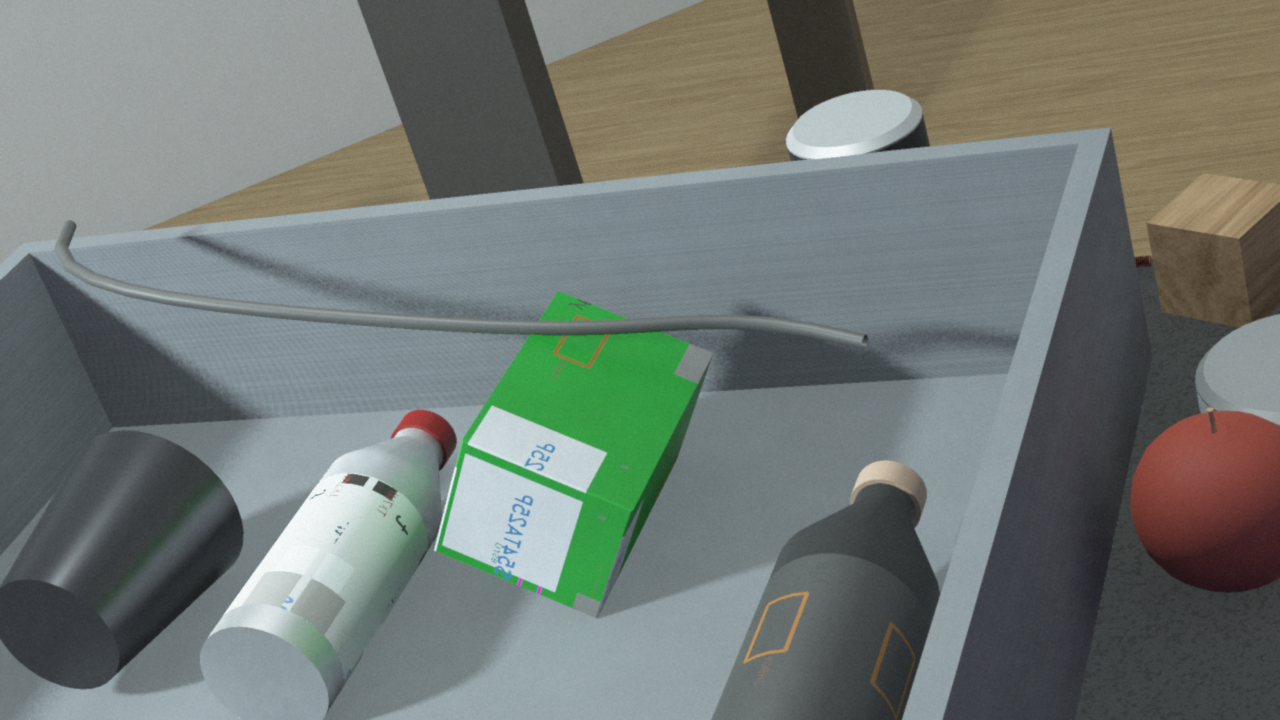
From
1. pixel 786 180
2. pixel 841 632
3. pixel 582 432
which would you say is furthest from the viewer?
pixel 786 180

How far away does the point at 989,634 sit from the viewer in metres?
0.68

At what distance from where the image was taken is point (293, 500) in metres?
1.07

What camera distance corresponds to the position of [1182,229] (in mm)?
966

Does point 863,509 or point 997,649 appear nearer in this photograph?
point 997,649

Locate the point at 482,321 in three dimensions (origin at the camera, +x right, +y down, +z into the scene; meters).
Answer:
(-0.071, -0.017, 0.944)

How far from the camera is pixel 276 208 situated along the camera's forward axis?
390.8 centimetres

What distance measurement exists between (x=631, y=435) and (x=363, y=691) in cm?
16.3

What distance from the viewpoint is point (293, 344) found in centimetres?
112.0

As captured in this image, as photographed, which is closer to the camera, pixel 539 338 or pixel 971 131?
pixel 539 338

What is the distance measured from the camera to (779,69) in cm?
381.2

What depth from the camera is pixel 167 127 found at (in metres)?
3.94

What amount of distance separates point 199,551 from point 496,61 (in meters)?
1.55

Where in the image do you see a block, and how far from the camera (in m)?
(1219, 250), 0.957 m

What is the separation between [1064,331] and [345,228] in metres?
0.41

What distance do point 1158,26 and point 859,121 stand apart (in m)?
2.69

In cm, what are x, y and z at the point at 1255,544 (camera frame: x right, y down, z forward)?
(22.9, 6.9, 78.0)

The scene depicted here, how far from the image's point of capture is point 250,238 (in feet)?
3.57
